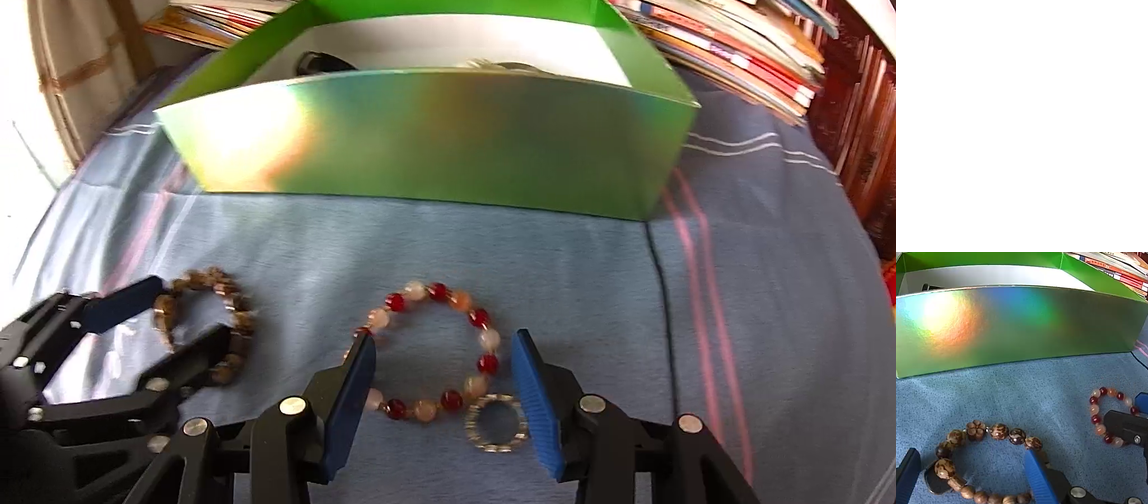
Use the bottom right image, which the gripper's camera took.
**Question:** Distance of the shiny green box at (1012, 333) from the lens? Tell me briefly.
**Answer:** Estimated at 6.4 inches.

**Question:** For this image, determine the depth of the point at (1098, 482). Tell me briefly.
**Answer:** Around 4.8 inches.

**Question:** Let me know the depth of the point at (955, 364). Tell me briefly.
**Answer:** About 6.4 inches from the camera.

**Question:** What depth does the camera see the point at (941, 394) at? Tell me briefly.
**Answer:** That's 5.8 inches.

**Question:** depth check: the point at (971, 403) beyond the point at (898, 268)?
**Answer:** no

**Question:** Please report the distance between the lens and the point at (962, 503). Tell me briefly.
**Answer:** Somewhere near 3.8 inches.

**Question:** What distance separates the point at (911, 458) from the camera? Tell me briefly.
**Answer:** Close to 3.5 inches.

